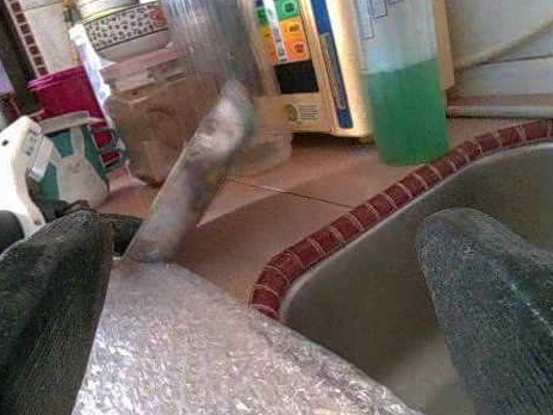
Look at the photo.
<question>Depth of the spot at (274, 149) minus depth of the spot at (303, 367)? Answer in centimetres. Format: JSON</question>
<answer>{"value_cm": 31}</answer>
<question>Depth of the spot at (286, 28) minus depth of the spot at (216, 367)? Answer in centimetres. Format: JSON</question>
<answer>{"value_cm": 26}</answer>
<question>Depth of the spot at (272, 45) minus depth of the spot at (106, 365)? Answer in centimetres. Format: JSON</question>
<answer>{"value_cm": 26}</answer>
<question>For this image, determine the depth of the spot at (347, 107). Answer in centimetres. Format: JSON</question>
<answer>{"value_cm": 44}</answer>
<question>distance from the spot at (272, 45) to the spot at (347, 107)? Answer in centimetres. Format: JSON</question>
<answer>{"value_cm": 11}</answer>
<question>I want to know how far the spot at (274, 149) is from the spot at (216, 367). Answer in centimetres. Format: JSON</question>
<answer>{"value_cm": 33}</answer>
